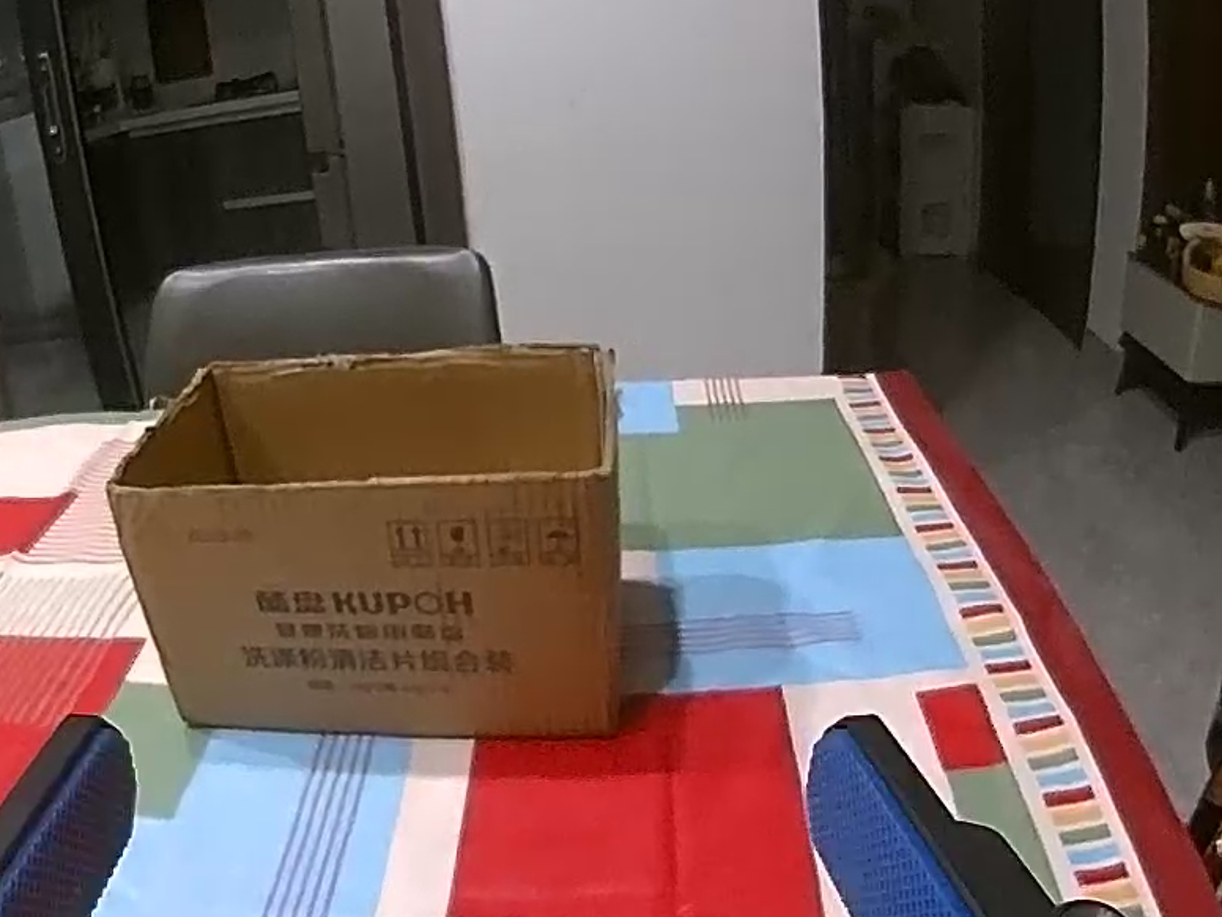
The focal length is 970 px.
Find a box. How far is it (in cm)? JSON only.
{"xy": [381, 541], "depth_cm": 42.0}
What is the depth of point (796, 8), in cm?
135.3
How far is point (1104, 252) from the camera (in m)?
2.347
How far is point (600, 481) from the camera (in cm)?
39.5
